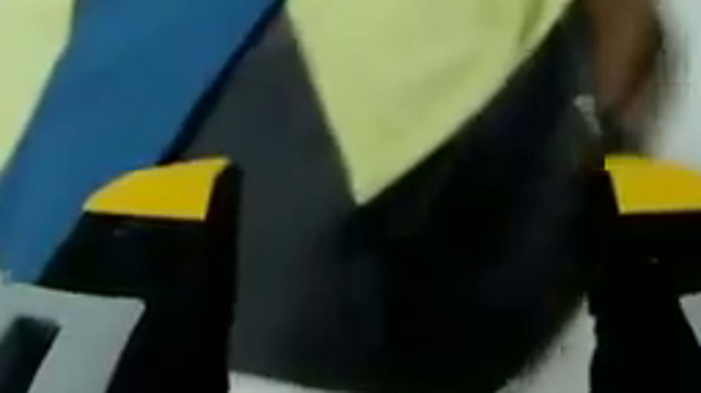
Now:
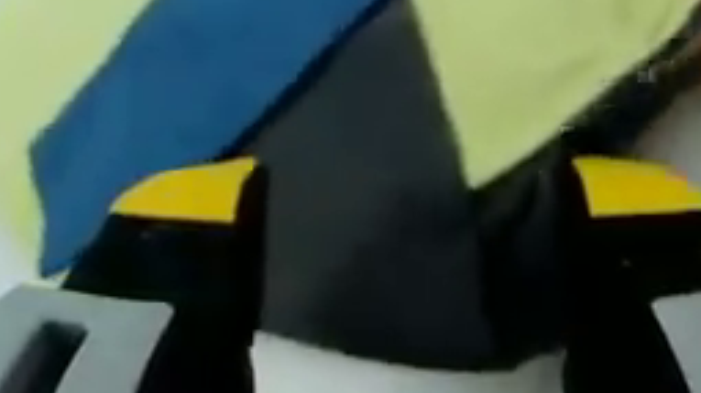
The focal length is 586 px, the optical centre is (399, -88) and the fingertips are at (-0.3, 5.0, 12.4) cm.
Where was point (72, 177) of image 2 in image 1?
[19, 231]
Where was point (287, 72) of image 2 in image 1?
[185, 106]
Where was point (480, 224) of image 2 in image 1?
[384, 242]
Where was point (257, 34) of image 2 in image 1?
[157, 69]
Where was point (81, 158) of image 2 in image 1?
[23, 212]
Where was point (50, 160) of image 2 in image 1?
out of view
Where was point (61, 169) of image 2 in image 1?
[9, 225]
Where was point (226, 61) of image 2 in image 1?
[135, 98]
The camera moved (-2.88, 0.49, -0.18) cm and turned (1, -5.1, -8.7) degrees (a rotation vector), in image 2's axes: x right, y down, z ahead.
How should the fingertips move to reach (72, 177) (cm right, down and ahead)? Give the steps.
Match in image 1: (19, 231)
Lens distortion: too large to triangulate
Depth by eye ≈ 19.0 cm
Right of the camera ≈ -13.1 cm
Down from the camera ≈ 10.6 cm
From the fingertips = (right, down, depth) - fingertips = (-13.1, 10.6, 19.0) - (-0.3, 5.0, 12.4) = (-12.8, 5.6, 6.6) cm
Is that point where the fingertips would close? no
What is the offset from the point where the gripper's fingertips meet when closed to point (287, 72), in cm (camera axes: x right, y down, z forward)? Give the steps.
Match in image 1: (185, 106)
Lens distortion: too large to triangulate
Depth by eye ≈ 19.3 cm
Right of the camera ≈ -3.8 cm
Down from the camera ≈ 5.5 cm
From the fingertips = (right, down, depth) - fingertips = (-3.8, 5.5, 19.3) - (-0.3, 5.0, 12.4) = (-3.5, 0.5, 6.9) cm
Is that point where the fingertips would close? no
